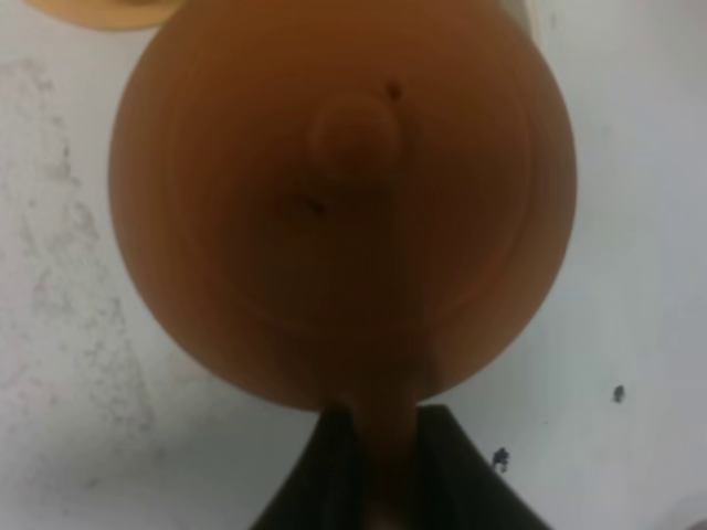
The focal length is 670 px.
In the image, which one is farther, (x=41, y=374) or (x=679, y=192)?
(x=679, y=192)

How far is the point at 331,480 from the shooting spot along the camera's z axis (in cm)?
9.1

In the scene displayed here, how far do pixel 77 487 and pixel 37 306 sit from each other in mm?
49

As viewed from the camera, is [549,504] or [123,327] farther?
[549,504]

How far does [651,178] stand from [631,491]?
143mm

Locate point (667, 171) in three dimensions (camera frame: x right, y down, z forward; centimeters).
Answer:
(14.7, -4.5, 32.1)

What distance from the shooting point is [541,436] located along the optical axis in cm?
26.7

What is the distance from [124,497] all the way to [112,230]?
7.3 cm

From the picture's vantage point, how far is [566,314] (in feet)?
0.91

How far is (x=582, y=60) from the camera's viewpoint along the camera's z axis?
28.6 cm

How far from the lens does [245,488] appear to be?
0.20 meters

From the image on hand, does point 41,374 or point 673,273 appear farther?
point 673,273

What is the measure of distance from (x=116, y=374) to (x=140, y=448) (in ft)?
0.07

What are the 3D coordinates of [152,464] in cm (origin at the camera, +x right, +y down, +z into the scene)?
(-5.6, 5.5, 18.8)

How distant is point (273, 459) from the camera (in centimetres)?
20.8

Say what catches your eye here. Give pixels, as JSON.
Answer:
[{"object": "brown teapot", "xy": [341, 199]}]

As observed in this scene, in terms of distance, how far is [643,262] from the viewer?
1.012ft

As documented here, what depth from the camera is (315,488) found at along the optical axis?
89 millimetres
